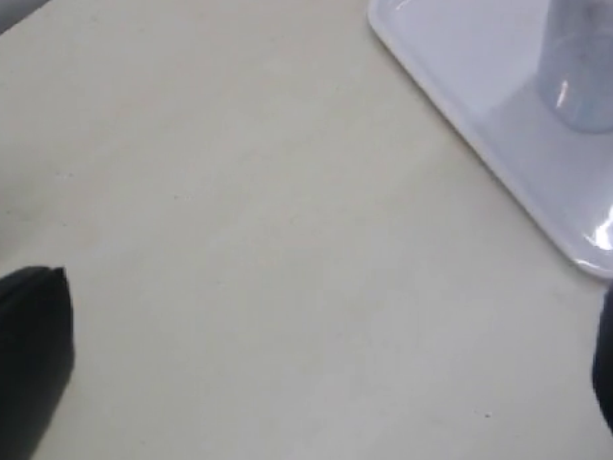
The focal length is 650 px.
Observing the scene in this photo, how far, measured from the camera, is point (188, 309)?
15.86 inches

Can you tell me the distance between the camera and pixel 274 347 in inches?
14.99

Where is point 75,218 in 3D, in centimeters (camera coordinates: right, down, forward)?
(-15.4, -0.8, 44.8)

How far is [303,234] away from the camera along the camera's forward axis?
404 millimetres

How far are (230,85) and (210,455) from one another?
0.794 feet

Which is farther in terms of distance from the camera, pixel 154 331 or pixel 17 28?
pixel 17 28

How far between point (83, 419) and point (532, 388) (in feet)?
0.814

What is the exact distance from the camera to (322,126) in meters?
0.431

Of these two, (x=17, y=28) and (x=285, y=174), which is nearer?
(x=285, y=174)

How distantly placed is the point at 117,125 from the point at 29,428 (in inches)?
15.80

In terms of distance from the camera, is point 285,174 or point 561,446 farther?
point 285,174

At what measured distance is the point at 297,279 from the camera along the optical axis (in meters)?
0.394

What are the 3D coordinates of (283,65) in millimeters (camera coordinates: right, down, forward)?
(-16, -117, 459)

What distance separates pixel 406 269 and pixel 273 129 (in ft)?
0.443

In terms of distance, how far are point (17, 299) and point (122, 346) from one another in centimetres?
32.4

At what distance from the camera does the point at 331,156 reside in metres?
0.421

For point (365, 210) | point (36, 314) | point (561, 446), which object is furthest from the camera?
point (365, 210)

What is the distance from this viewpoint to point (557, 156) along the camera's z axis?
38.5cm

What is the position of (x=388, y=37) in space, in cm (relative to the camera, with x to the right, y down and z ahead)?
(5.7, -13.2, 44.0)

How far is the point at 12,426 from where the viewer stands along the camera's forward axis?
91 millimetres

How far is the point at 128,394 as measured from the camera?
39.0cm

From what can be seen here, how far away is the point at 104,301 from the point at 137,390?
0.062 m

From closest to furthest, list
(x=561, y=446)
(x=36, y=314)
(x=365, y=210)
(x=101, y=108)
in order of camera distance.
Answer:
(x=36, y=314)
(x=561, y=446)
(x=365, y=210)
(x=101, y=108)
